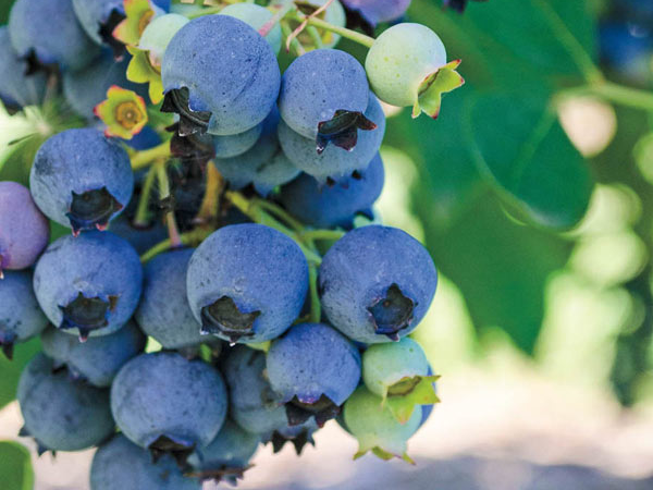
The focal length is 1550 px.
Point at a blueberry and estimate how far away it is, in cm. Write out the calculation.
Pixel: (219, 76)
Opposite edges: (198, 17), (239, 132)
Size in pixels = √((239 − 198)² + (132 − 17)²) = 122 px
Physical size ≈ 1.4 cm
Depth = focal length × physical size / size in pixels = 1550 × 1.4 / 122 = 17.8 cm
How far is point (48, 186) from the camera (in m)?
0.197
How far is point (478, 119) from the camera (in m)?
0.298
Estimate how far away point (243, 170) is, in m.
0.199
